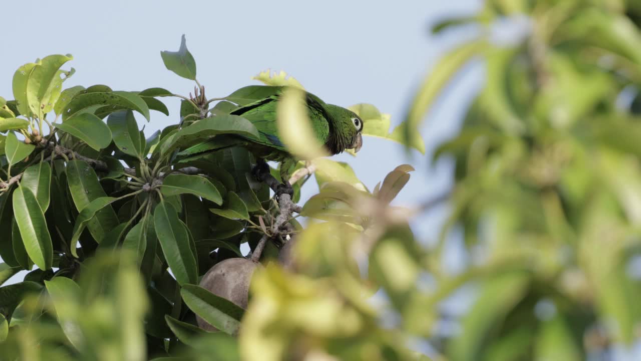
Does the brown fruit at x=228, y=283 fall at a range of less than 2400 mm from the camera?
yep
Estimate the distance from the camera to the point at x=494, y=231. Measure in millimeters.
about 581 mm
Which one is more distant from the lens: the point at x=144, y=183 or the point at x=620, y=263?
the point at x=144, y=183
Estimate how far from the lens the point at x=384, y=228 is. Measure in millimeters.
about 602 mm
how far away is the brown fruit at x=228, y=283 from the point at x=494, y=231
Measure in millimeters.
about 435 mm
